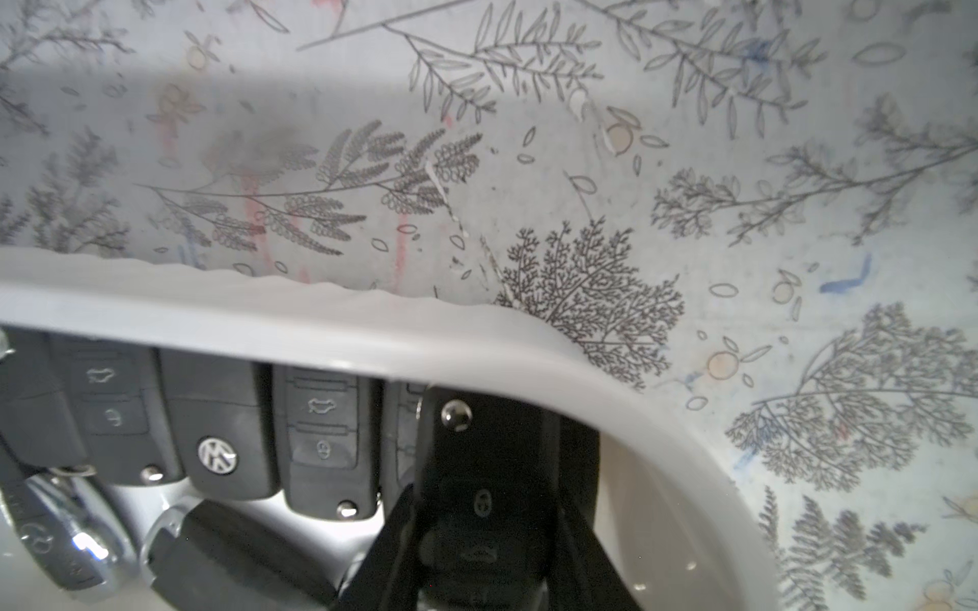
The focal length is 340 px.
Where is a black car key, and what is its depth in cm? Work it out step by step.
Location: (215, 389)
Endpoints: (170, 427), (271, 419)
Size in pixels = sqrt((271 - 170)**2 + (427 - 419)**2) = 101 px
True size ~ 3.3 cm
Depth = focal length * true size / size in pixels = 340 * 3.3 / 101 = 11.1 cm
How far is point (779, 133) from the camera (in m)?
0.092
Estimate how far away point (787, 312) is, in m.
0.102
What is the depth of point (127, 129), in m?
0.107
